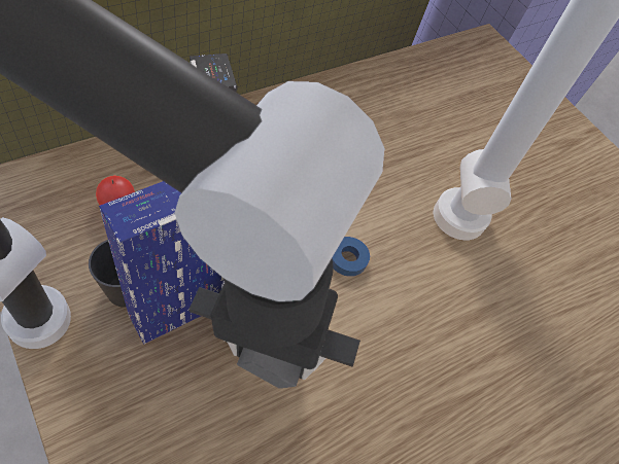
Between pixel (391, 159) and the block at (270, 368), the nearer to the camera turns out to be the block at (270, 368).
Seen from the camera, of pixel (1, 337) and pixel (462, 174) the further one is pixel (1, 337).
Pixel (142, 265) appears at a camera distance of 0.641 m.
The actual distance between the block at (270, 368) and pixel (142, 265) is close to 0.260 m.
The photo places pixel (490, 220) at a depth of 1.040 m.
